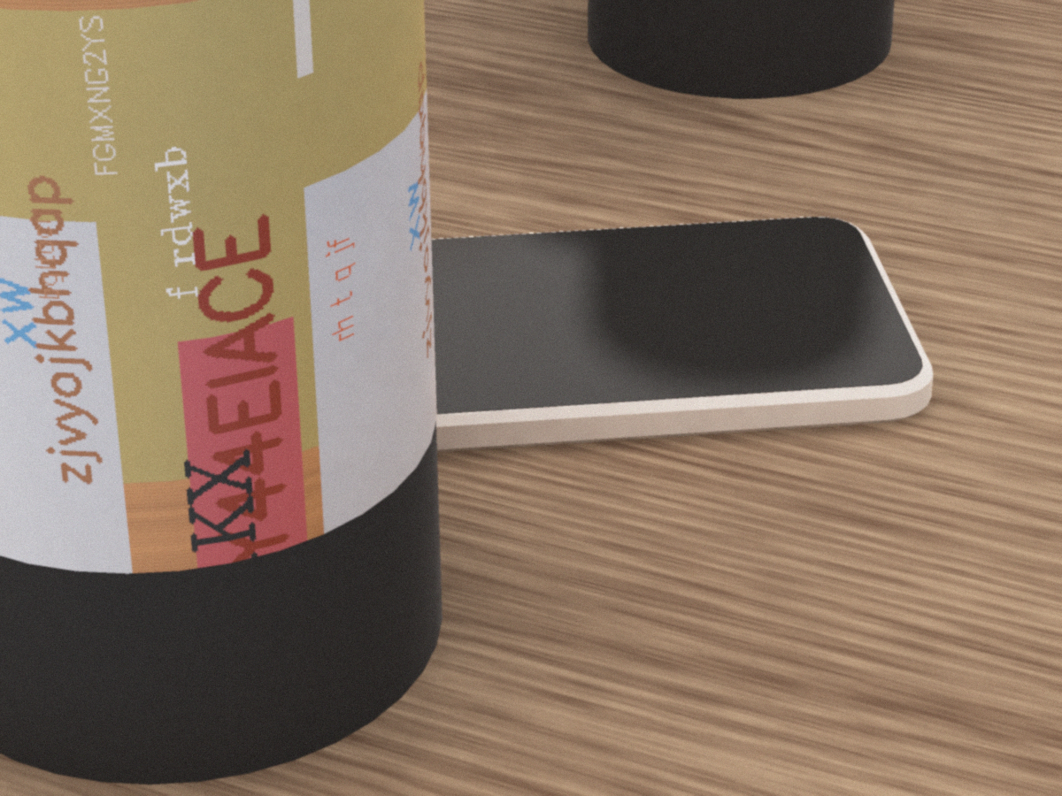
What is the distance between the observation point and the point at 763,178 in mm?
588

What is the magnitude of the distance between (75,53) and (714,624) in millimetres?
158

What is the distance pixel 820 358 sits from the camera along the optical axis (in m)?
0.502

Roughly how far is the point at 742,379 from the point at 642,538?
0.047m

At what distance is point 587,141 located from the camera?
60.6 cm

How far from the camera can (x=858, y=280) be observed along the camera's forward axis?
0.529 metres

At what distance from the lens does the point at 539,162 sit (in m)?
0.596

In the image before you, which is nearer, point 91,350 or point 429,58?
point 91,350

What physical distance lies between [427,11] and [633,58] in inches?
2.69

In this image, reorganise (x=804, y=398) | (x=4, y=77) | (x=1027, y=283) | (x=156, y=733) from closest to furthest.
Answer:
(x=4, y=77)
(x=156, y=733)
(x=804, y=398)
(x=1027, y=283)

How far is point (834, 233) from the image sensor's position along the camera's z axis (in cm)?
54.7

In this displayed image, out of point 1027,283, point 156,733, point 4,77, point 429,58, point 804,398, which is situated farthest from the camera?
point 429,58

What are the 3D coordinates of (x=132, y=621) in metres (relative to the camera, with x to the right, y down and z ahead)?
(-0.060, 0.033, 0.390)

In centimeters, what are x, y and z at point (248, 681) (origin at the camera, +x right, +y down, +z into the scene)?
(-4.3, 4.3, 39.9)

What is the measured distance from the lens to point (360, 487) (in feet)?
1.299

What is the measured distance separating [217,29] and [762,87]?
296 mm

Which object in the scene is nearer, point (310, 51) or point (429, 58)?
point (310, 51)

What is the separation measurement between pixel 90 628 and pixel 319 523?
3.8 cm

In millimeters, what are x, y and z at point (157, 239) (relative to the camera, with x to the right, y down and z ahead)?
(-51, -22, 358)

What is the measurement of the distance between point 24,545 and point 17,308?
4.1cm

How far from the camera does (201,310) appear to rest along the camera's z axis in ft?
1.198

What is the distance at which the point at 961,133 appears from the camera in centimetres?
60.8
